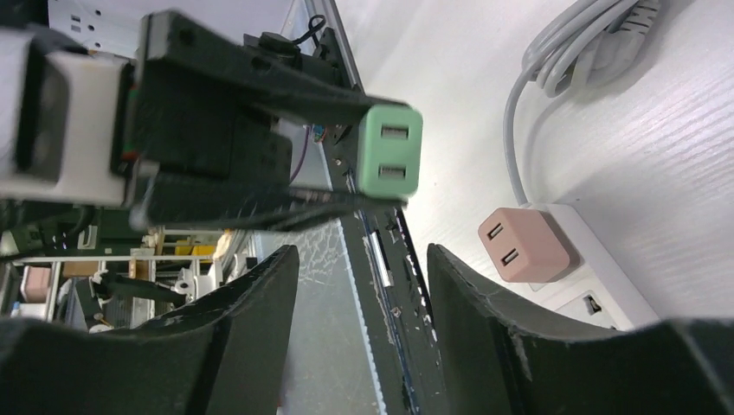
If you're looking at the white power strip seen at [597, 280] in the image and want to look at the plug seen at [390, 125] next, which way do you shift your gaze, left or right?
[1] left [2] right
Answer: 1
To keep the plug from colliding with the white power strip, which sideways direction in the image should it not be moved, left or right?
[1] right [2] left
Answer: 1
